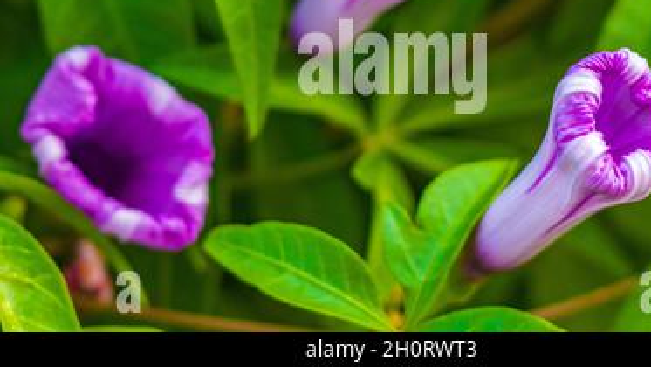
What is the length of the green leaf @ (281, 88) at its widest or tallest, whichever is longer?
A. 78 mm
B. 41 mm

B.

Work out how far the flower tube @ (585, 158) is from the camera's viewpoint.
A. 125 mm
B. 373 mm
C. 259 mm
D. 180 mm

B.

The flower tube @ (585, 158) is how far from the green leaf @ (281, 88)?
A. 38 mm
B. 83 mm

B.

